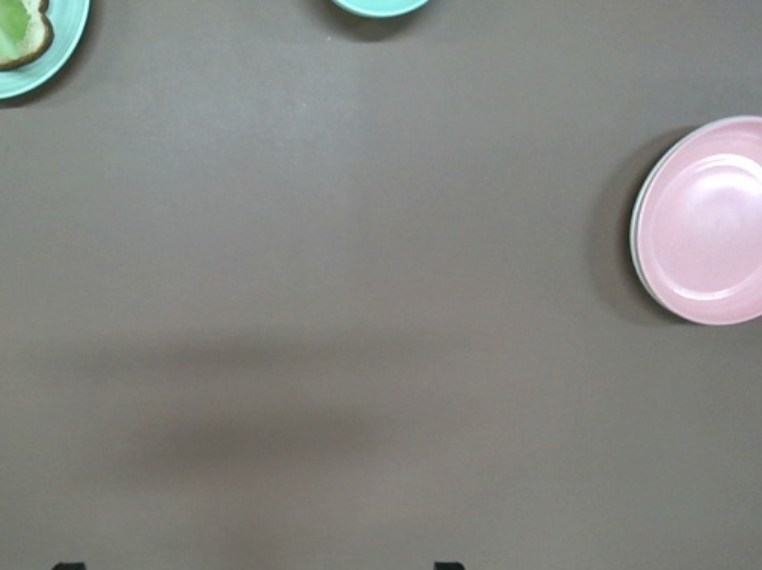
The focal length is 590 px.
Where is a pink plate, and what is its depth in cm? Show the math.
Pixel: (705, 213)
Edge pixels: (703, 127), (703, 323)
Apparent size = 323 − 127 = 196 px
True size ≈ 19.4 cm
Depth = focal length × true size ÷ apparent size = 590 × 19.4 ÷ 196 = 58.4 cm
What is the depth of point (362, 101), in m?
0.54
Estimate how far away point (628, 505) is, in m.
0.67
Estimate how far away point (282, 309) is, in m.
0.59
